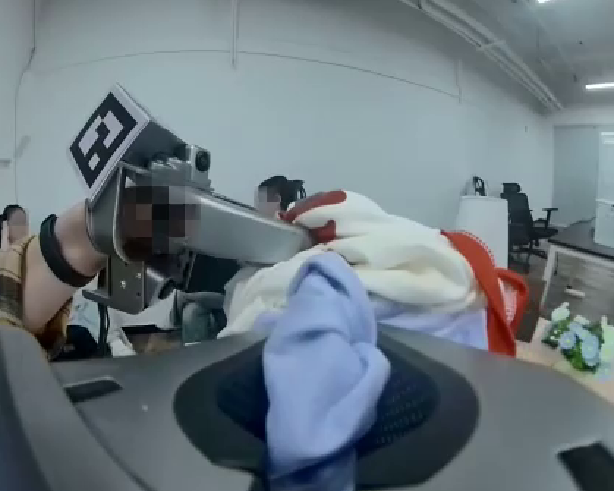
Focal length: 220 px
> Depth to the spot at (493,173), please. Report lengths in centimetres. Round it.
Around 241 centimetres.
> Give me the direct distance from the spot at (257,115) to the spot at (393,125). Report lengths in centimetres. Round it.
I'd say 124 centimetres.
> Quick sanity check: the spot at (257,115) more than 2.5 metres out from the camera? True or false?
False
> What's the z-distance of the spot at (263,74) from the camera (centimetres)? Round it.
About 133 centimetres from the camera.
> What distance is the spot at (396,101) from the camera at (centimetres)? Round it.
The camera is 169 centimetres from the spot at (396,101).
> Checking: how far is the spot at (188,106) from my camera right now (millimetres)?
It's roughly 1260 millimetres from the lens.
